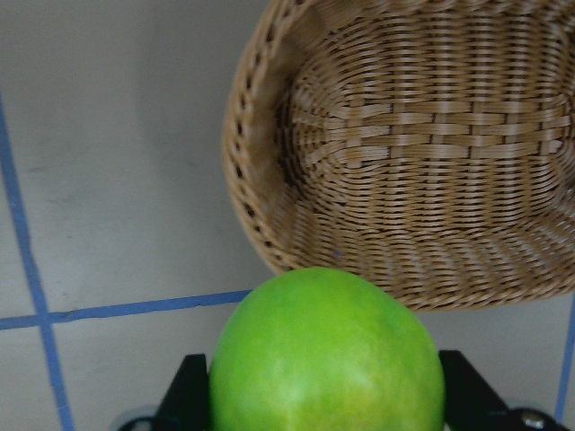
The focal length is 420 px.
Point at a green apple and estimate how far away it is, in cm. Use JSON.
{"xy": [320, 352], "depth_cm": 13.8}
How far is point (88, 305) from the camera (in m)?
0.334
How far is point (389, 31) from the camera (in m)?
0.306
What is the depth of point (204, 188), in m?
0.322
